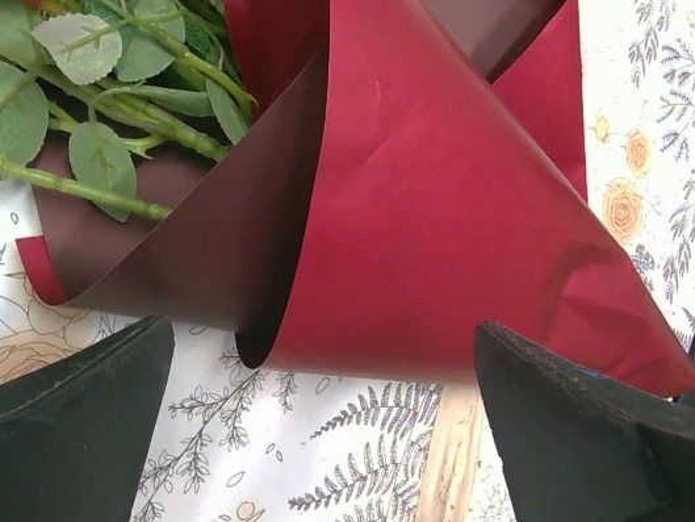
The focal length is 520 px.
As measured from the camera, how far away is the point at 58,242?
166mm

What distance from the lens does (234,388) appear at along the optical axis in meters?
0.20

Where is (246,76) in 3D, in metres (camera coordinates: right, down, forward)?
(-0.036, -0.066, 0.184)

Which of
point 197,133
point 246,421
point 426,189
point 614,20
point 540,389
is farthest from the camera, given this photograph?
point 614,20

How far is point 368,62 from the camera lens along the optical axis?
13.4 centimetres

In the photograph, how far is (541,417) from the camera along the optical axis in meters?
0.10

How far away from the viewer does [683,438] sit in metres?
0.07

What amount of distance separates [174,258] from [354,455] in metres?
0.13

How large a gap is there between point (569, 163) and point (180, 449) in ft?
0.74

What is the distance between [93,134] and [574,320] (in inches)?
7.68

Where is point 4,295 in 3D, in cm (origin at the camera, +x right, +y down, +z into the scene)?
(-11.4, 1.1, 16.5)

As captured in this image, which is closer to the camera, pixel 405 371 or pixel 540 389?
pixel 540 389

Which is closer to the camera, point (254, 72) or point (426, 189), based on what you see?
point (426, 189)

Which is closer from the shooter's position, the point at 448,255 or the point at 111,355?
the point at 111,355

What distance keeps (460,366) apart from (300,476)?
84 millimetres

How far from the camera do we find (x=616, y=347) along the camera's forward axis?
0.803ft

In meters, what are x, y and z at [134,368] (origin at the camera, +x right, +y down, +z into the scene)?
(-0.050, 0.026, 0.119)

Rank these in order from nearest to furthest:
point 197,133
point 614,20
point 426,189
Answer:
point 426,189 < point 197,133 < point 614,20

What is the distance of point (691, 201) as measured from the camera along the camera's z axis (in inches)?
14.23

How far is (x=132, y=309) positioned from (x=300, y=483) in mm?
110

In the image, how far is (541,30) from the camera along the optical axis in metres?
0.23

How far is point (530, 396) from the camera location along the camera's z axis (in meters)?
0.11

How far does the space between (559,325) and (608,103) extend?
18.0 centimetres
